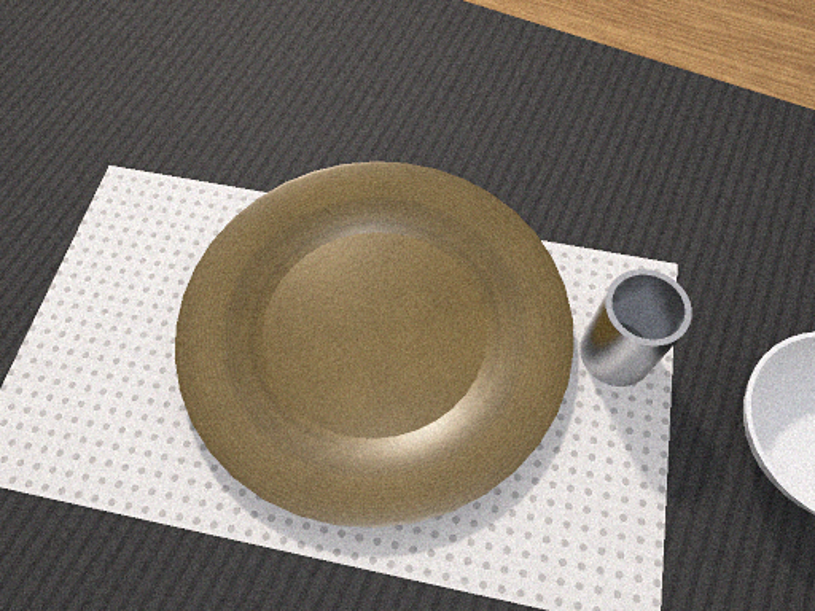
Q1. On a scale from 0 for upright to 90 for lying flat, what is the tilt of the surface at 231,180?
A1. 88 deg

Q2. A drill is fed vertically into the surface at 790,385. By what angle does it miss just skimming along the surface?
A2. 52 deg

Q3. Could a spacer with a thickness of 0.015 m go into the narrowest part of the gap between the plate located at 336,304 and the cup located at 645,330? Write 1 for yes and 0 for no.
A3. 0

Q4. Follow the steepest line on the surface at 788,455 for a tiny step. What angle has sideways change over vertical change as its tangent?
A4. 89 deg

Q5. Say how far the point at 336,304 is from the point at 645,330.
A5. 0.209 m

